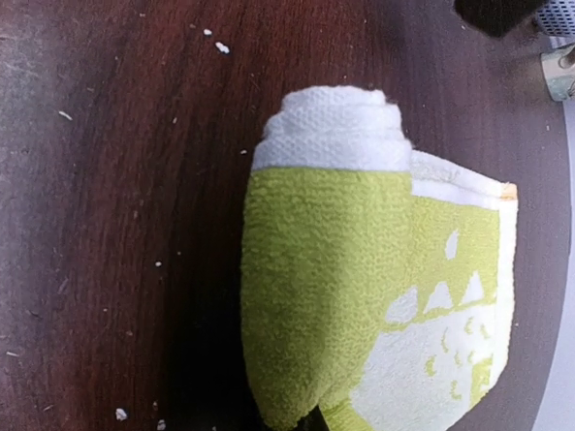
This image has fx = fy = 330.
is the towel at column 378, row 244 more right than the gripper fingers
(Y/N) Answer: Y.
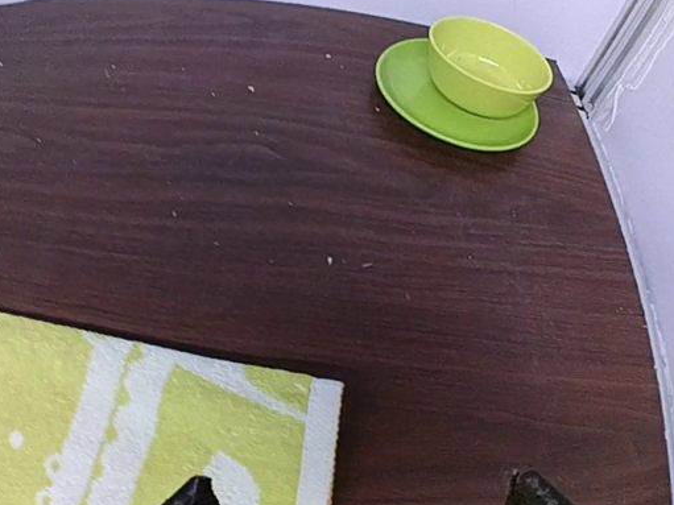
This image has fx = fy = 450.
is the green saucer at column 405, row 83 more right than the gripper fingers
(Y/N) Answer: Y.
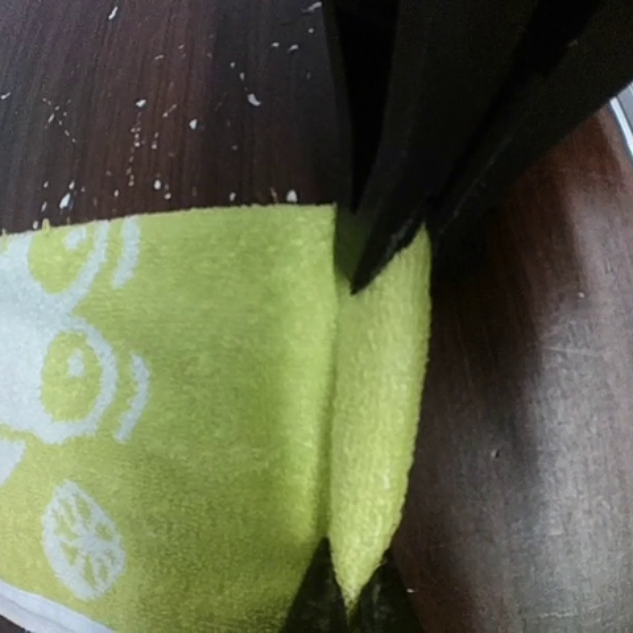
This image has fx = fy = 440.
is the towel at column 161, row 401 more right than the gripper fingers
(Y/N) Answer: N.
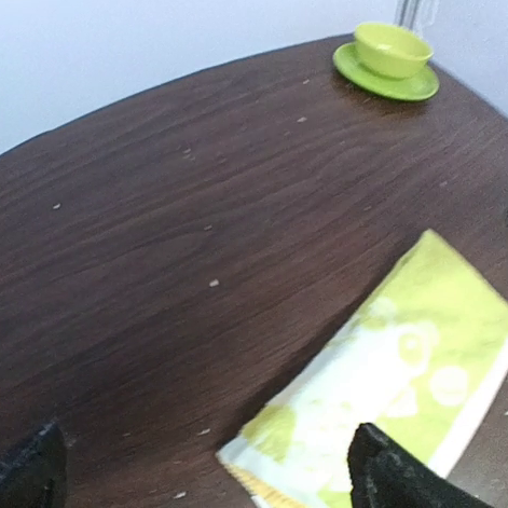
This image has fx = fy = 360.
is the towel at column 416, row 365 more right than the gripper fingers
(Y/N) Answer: Y.
